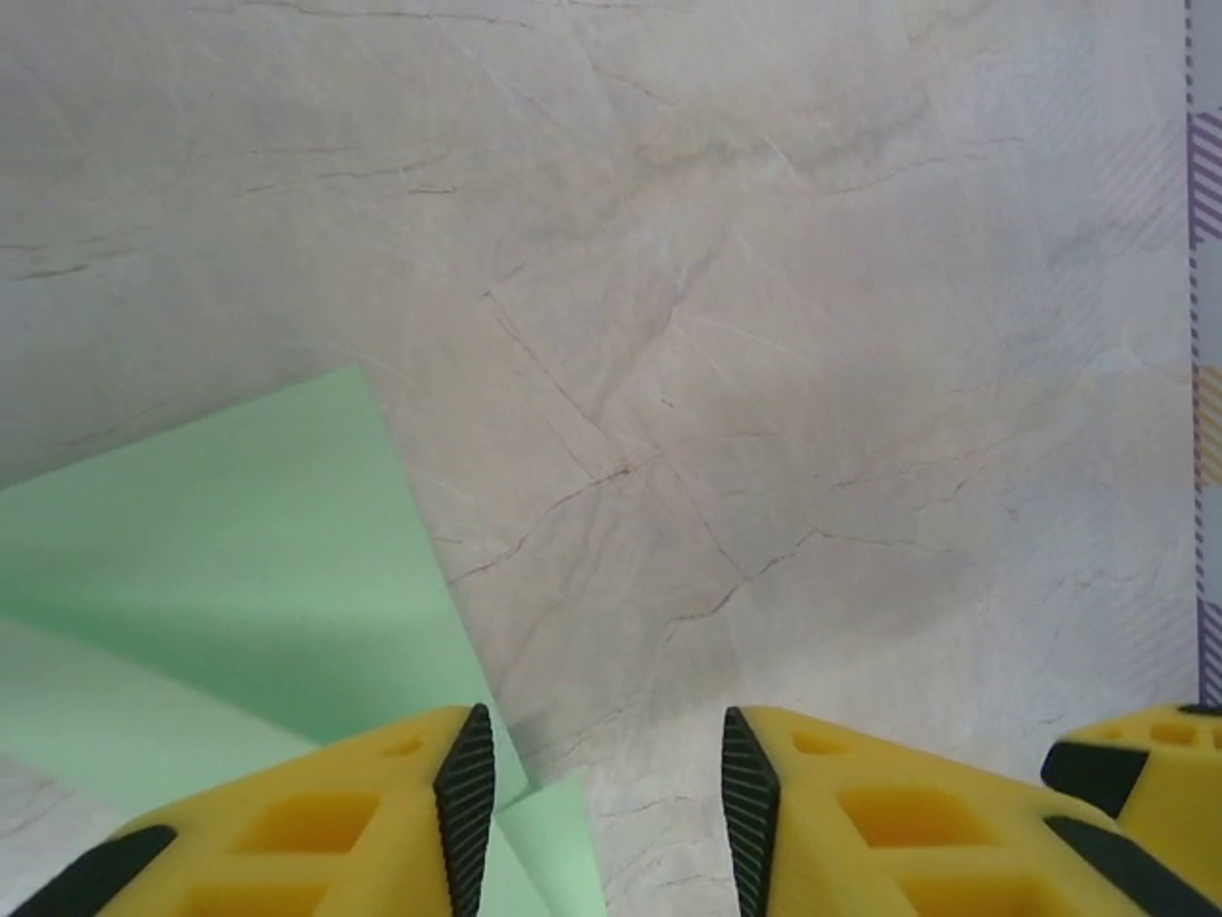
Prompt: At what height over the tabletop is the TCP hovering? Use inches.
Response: 3.2 inches

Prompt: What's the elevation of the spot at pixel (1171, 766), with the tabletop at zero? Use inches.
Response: 3.7 inches

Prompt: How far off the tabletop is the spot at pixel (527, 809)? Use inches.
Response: 0.0 inches

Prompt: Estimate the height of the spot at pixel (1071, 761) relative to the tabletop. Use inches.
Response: 2.8 inches

